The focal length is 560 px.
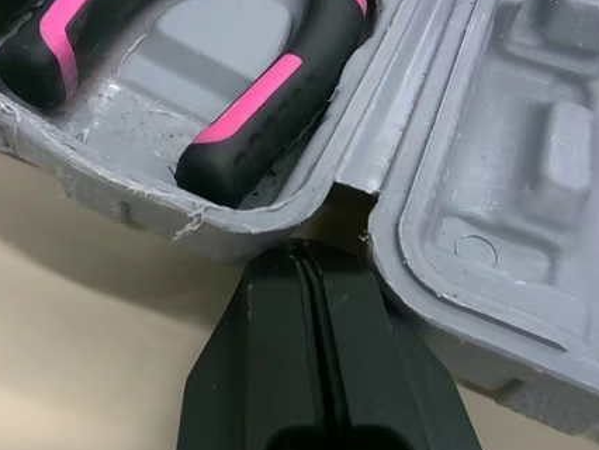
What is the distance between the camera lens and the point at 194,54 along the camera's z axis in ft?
0.351

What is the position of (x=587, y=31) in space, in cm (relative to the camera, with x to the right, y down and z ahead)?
(6.5, -4.4, 12.9)

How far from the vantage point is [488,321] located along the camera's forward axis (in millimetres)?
78

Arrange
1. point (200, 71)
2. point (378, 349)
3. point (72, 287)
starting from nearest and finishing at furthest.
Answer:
point (378, 349) < point (72, 287) < point (200, 71)

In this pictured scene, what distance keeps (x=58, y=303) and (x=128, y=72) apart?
4.7 centimetres

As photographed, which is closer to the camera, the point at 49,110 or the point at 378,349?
the point at 378,349

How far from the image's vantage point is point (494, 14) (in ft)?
0.395

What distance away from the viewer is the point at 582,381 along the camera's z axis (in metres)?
0.077

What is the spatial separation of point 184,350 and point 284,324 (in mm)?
25

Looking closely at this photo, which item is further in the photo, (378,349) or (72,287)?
(72,287)

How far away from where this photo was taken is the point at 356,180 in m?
0.088

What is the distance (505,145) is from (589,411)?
0.054 meters

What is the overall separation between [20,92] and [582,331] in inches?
3.72

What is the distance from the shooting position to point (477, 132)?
0.116 meters

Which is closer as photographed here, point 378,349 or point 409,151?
point 378,349

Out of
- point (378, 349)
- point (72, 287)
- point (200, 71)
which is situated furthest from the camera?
point (200, 71)

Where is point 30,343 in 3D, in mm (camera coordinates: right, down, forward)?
(-41, 18, 82)

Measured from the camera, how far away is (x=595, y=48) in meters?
0.130

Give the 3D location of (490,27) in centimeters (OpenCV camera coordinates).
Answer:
(3.9, -4.1, 11.7)

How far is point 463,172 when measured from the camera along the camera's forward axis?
0.110m

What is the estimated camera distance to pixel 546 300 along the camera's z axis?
0.085 meters

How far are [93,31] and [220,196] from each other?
0.039 metres
